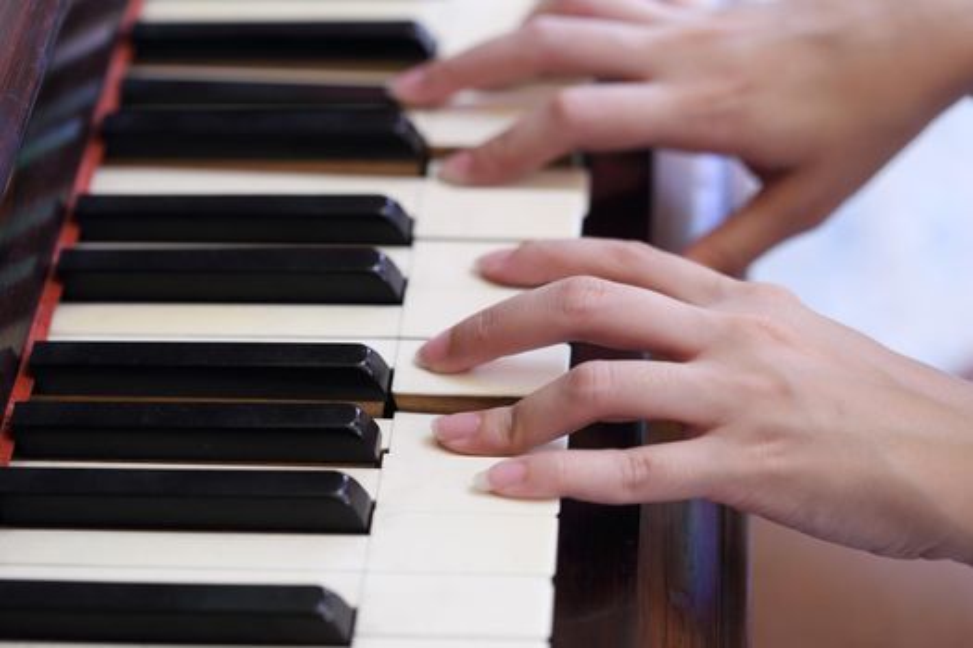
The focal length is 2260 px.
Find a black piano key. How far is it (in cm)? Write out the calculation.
Location: (197, 430)
Edge pixels: (15, 430), (379, 434)
Size in the image = √((379 − 15)² + (434 − 430)²) = 364 px
Real size ≈ 9.0 cm
Depth = focal length × real size ÷ size in the image = 2260 × 9.0 ÷ 364 = 55.9 cm
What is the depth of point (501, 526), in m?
0.540
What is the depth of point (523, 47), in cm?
66.9
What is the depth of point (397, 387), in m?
0.576
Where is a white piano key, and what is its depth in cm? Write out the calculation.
Location: (225, 321)
Edge pixels: (50, 324), (399, 321)
Size in the image = √((399 − 50)² + (324 − 321)²) = 349 px
Real size ≈ 9.3 cm
Depth = focal length × real size ÷ size in the image = 2260 × 9.3 ÷ 349 = 60.2 cm
